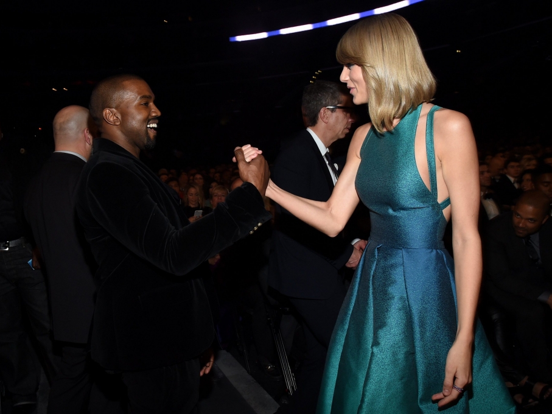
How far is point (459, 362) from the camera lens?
1.33m

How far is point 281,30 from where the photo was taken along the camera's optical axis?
50.0 feet

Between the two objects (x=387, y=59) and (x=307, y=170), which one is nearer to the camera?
(x=387, y=59)

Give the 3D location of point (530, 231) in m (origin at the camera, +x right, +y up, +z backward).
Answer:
(1.91, -0.18, -3.39)

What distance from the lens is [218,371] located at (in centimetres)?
356

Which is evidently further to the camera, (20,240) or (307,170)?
(20,240)

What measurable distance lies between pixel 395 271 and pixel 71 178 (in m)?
1.86

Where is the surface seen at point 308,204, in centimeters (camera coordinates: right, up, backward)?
(13, 1, -174)

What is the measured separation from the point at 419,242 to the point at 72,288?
1.91 metres

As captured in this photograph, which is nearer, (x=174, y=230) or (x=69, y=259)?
(x=174, y=230)

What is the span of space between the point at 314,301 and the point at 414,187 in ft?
4.11

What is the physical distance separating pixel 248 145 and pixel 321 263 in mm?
1086

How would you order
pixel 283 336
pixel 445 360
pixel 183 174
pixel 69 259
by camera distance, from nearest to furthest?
1. pixel 445 360
2. pixel 69 259
3. pixel 283 336
4. pixel 183 174

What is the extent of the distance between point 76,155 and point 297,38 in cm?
1526

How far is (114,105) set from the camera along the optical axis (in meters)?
1.67

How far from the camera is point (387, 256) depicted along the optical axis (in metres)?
1.52

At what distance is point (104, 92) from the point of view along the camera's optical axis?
66.2 inches

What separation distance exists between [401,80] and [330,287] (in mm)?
1341

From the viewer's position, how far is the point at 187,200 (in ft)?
18.4

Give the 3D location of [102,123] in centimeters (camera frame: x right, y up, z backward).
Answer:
(-66, 32, -170)

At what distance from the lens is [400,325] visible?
143cm

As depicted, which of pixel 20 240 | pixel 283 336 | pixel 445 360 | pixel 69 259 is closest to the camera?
pixel 445 360

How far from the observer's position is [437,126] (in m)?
1.39
